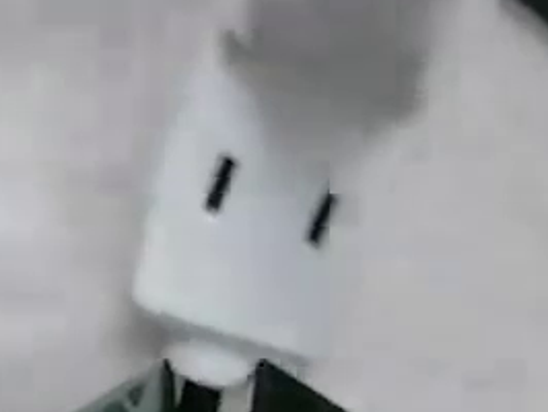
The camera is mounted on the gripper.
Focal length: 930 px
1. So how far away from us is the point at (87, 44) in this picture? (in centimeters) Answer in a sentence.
The estimated depth of the point at (87, 44) from the camera is 11.4 centimeters.
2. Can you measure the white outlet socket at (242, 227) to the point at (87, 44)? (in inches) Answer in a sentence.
A string stretched from the white outlet socket at (242, 227) to the point at (87, 44) would measure 1.2 inches.
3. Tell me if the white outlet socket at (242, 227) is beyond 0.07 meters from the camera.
Yes.
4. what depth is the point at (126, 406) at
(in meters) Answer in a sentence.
The range from the camera to the point at (126, 406) is 0.116 meters.
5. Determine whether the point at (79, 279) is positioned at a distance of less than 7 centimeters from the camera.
No.
